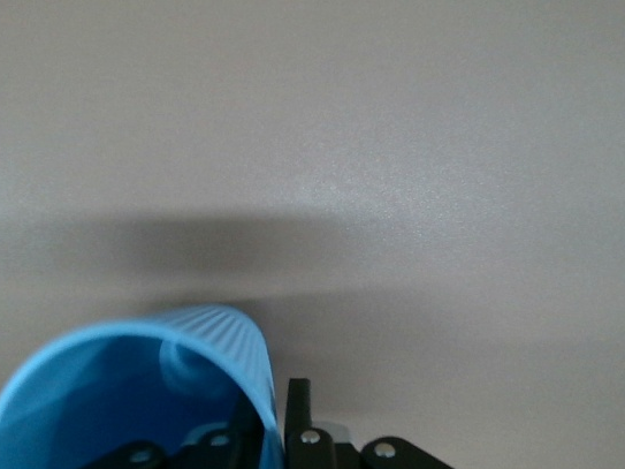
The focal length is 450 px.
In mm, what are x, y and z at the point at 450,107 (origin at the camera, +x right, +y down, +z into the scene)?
(65, -60, 212)

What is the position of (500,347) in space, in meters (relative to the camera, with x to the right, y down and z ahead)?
(0.092, 0.055, 0.218)

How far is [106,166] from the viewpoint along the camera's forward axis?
0.692ft

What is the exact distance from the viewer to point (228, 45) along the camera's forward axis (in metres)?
0.21

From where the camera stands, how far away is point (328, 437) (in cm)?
11.8

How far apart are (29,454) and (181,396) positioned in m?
0.08

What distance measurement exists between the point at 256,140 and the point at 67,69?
0.10 meters

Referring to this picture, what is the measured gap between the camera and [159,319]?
161mm

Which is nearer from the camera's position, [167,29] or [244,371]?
[244,371]

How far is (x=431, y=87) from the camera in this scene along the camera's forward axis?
0.696ft

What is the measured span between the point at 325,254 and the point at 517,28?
0.14 m

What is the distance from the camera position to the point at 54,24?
20.8 centimetres

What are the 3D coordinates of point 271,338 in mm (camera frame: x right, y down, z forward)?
(-20, 50, 216)

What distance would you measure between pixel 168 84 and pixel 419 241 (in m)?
0.14

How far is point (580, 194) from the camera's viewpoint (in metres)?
0.21

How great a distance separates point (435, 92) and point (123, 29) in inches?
5.92

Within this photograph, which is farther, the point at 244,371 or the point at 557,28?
the point at 557,28

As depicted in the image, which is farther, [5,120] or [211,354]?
[5,120]

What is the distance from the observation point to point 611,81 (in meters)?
0.21

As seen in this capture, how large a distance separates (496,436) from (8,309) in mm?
248

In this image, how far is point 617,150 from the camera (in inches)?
8.46
